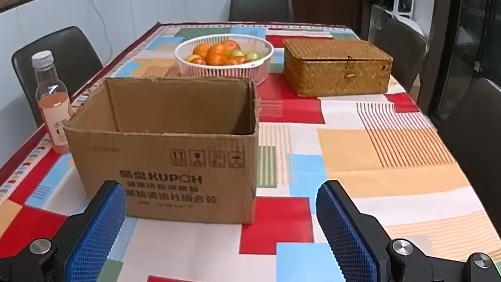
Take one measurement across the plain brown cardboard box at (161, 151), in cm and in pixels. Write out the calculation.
True size ≈ 20.5 cm
Opposite edges: (161, 78), (161, 218)
Size in the image = 218 - 78 = 140 px
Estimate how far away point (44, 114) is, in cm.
49.9
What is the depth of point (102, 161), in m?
0.354
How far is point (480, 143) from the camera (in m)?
0.491
